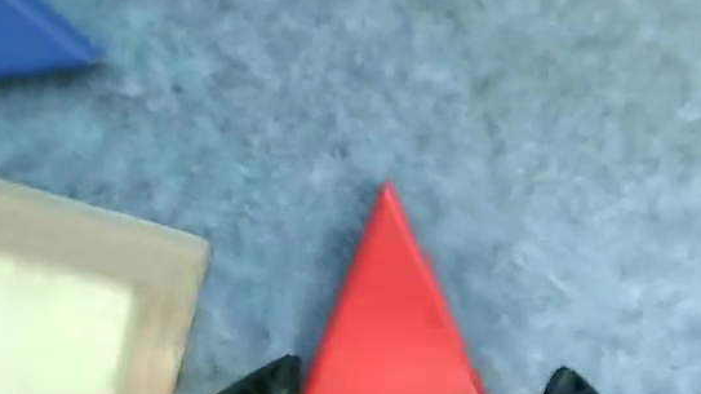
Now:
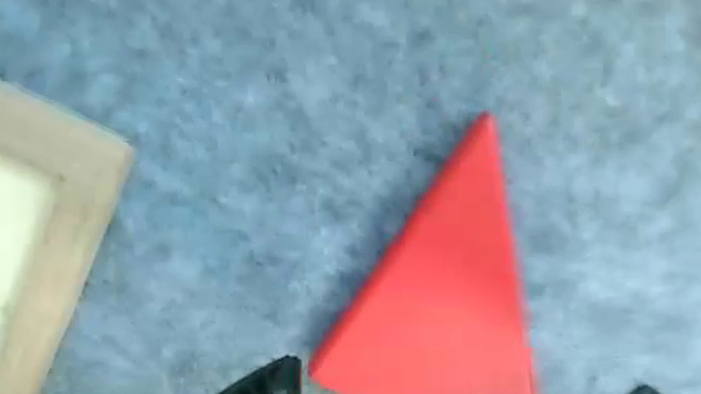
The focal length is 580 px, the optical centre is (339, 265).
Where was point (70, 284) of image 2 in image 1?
[165, 380]
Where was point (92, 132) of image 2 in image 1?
[167, 236]
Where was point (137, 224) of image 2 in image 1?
[218, 310]
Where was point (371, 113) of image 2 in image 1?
[430, 168]
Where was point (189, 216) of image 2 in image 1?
[265, 295]
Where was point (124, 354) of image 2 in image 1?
out of view
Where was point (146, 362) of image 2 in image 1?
out of view
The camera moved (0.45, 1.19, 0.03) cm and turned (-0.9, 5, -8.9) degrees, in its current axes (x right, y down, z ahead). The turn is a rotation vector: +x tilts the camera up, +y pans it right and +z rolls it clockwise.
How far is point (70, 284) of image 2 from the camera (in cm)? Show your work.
In image 1: (165, 380)
Lens distortion: small
With the camera's turn undone = (165, 380) rotated by (0.9, -5, 8.9) degrees = (93, 341)
Shift in y = 341 - 284 = 57 px
Pixels from centre = 341 - 265 = 76 px
Depth = (focal length · move down - pixels from centre · move ahead) / shift = (580 · 1.19 - 76 · 0.03) / 57 = (690.2 - 2.28) / 57 = 687.92 / 57 = 12.1 cm
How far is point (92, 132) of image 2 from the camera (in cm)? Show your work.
In image 1: (167, 236)
Lens distortion: small
With the camera's turn undone = (167, 236) rotated by (0.9, -5, 8.9) degrees = (118, 195)
Shift in y = 195 - 132 = 63 px
Pixels from centre = 195 - 265 = -70 px
Depth = (focal length · move down - pixels from centre · move ahead) / shift = (580 · 1.19 - (-70) · 0.03) / 63 = (690.2 - (-2.1)) / 63 = 692.3 / 63 = 11.0 cm
